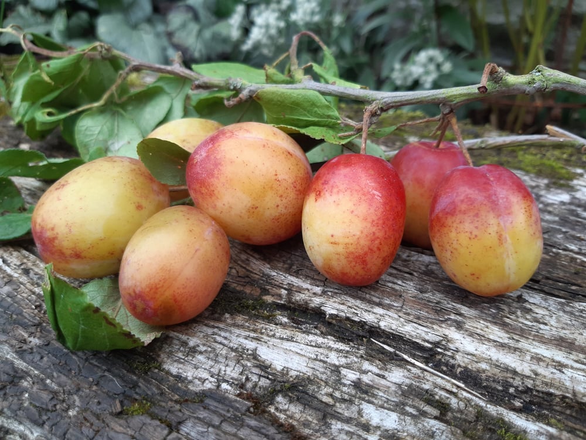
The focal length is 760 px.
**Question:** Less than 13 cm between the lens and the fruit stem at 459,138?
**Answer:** No.

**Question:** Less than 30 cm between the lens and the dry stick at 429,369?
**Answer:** Yes.

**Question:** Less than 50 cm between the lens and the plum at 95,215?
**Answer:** Yes.

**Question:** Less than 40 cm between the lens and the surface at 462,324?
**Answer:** Yes.

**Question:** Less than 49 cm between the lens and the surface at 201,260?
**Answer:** Yes.

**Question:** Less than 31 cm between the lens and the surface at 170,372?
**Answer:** Yes.

